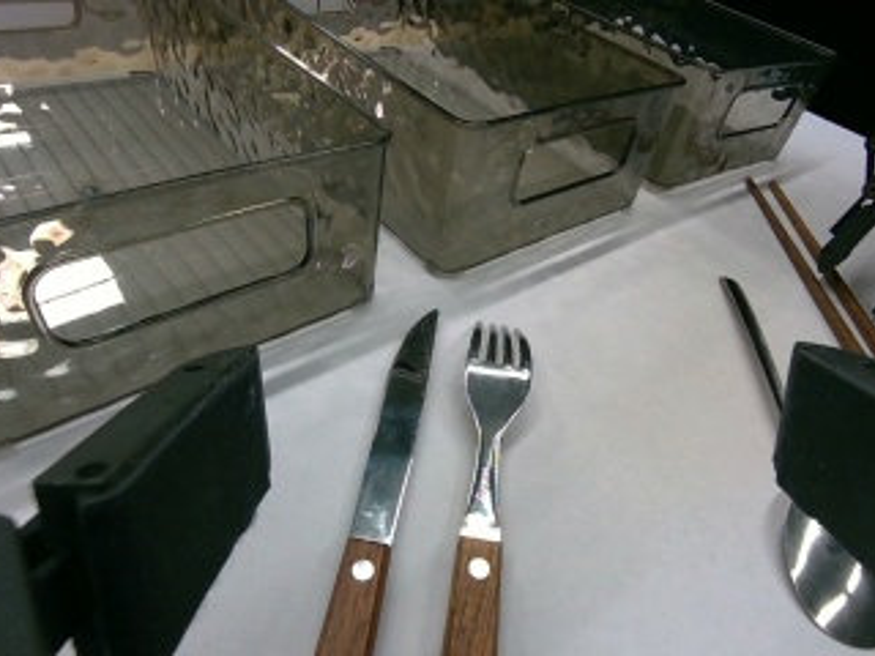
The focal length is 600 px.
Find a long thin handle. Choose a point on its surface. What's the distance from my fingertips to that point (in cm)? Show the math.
Where the fingertips would meet: pixel (525, 367), depth ≈ 11.4 cm
Long thin handle: pixel (354, 597), depth ≈ 16.0 cm
Ahead = object depth - fingertip depth = 16.0 - 11.4 = 4.6 cm
Right of the fingertips ≈ -4.2 cm
Down from the fingertips ≈ 6.5 cm
Distance = sqrt(ahead^2 + right^2 + down^2) = sqrt(4.6^2 + (-4.2)^2 + 6.5^2) = 9.0 cm
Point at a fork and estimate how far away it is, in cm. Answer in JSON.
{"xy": [499, 373], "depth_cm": 22.3}
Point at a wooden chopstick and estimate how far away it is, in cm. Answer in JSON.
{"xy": [843, 288], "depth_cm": 32.4}
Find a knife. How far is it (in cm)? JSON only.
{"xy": [397, 419], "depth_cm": 21.0}
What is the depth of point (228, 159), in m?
0.318
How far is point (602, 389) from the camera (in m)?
0.243
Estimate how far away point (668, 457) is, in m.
0.223
